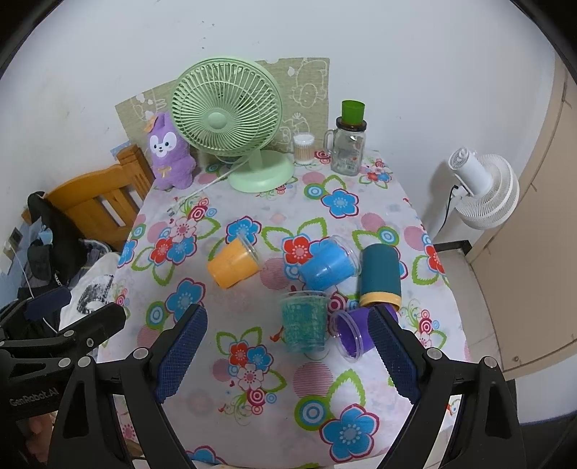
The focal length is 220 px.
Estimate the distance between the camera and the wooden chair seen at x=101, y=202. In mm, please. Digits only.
648
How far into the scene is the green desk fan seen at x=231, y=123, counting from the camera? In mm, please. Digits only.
333
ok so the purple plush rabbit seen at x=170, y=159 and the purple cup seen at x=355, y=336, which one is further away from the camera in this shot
purple plush rabbit
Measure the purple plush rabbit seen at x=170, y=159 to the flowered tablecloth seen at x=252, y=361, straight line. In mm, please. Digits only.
508
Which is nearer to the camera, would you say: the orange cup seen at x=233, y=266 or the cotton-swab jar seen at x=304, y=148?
orange cup
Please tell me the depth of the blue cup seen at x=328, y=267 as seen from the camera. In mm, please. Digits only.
325
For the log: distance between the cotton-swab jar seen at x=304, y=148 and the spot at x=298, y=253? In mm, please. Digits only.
293
